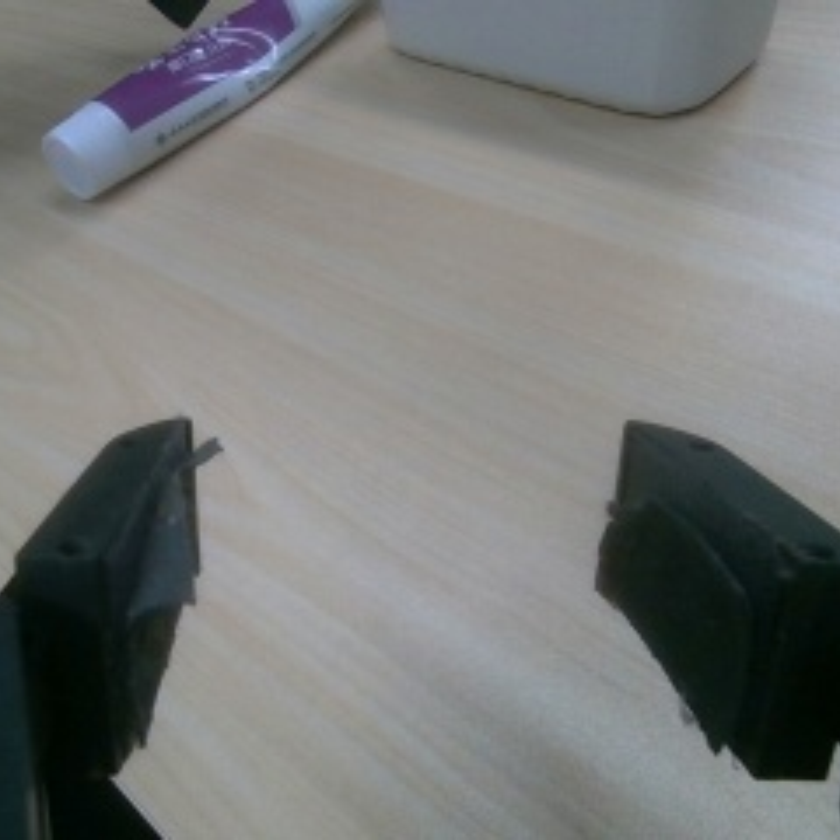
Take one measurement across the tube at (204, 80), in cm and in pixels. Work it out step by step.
Actual size ~ 3.1 cm
Opposite edges: (181, 44), (226, 115)
Apparent size = sqrt((226 - 181)**2 + (115 - 44)**2) = 84 px
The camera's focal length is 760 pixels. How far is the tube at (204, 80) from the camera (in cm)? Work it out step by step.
Distance from the camera = focal length * actual size / apparent size = 760 * 3.1 / 84 = 28.0 cm
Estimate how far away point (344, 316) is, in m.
0.23
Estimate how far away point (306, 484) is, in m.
0.19
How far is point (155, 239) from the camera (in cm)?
26.9
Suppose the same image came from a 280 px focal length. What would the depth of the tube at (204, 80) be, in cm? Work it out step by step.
Distance from the camera = focal length * actual size / apparent size = 280 * 3.1 / 84 = 10.3 cm
